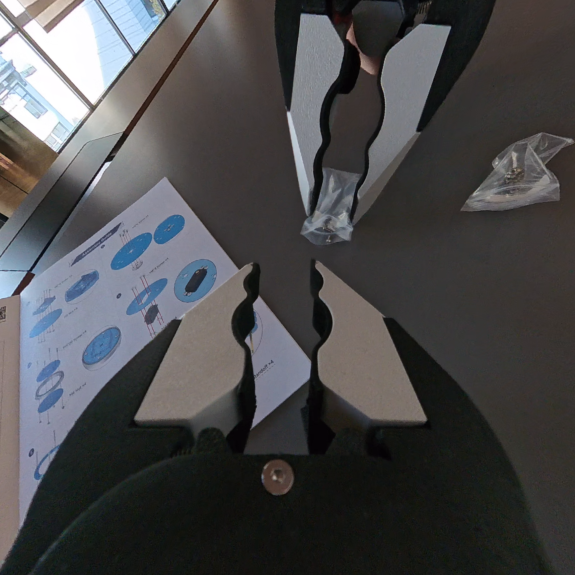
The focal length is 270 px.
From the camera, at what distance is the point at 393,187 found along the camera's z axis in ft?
0.64

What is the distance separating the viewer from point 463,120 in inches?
7.97

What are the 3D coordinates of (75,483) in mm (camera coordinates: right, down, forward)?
(-42, 38, 53)

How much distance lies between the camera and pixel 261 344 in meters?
0.17

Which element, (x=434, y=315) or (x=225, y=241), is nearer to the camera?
(x=434, y=315)

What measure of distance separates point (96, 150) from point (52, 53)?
162.13 inches

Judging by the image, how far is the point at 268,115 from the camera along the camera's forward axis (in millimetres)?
299

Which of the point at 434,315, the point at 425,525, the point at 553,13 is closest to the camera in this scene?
the point at 425,525

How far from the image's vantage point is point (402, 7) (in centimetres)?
12.2

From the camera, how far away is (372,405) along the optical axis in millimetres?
67

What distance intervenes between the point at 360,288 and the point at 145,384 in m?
0.13

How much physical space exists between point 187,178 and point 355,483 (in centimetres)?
31.6

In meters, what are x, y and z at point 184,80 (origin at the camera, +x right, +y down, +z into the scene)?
(-0.168, -0.334, 0.437)

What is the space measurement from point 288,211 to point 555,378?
7.29 inches

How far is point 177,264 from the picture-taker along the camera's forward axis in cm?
23.5

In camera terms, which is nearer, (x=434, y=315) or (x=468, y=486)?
(x=468, y=486)

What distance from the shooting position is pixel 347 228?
18.9 centimetres

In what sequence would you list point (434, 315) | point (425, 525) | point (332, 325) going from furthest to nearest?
1. point (434, 315)
2. point (332, 325)
3. point (425, 525)

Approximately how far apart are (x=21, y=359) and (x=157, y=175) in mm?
232

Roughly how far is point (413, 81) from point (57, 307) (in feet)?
1.11

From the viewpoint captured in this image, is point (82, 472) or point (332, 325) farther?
point (332, 325)

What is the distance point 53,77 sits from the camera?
9.764ft

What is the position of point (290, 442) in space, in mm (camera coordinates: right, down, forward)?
(1, 81, 141)
